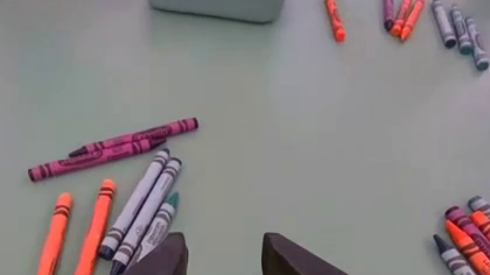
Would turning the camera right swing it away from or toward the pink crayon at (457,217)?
toward
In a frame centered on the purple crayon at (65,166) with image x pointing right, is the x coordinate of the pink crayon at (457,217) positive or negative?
positive
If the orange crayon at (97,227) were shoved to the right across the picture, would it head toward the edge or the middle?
the middle
